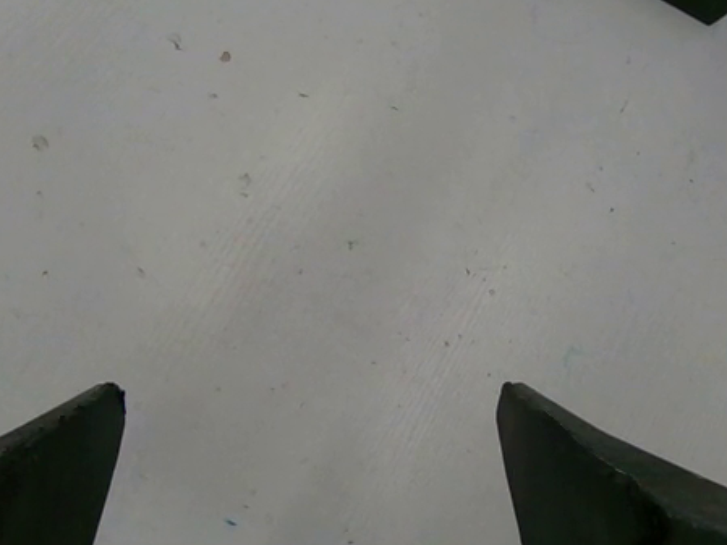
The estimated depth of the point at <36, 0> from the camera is 32.7 cm.
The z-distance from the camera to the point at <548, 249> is 38.5 cm.
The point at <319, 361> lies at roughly 33.8 cm from the camera.
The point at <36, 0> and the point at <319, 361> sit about 24.1 cm from each other.
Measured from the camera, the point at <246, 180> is 34.2 cm away.
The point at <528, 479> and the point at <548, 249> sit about 27.8 cm from each other.
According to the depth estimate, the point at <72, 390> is 30.3 cm from the camera.
